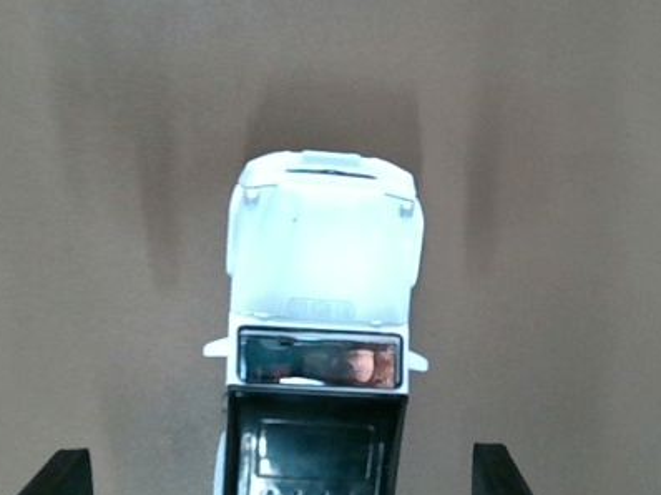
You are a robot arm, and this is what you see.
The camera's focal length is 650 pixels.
camera depth of the spot at [93, 178] = 183 millimetres
camera proximity the spot at [4, 253] vs the spot at [261, 434] = The spot at [261, 434]
far object the spot at [102, 133] vs the spot at [532, 404] = The spot at [532, 404]
the spot at [620, 384] camera depth = 211 millimetres
the spot at [203, 238] depth from viewpoint = 190 millimetres
point-to-point distance the spot at [532, 404]–the spot at [102, 133] = 158 millimetres
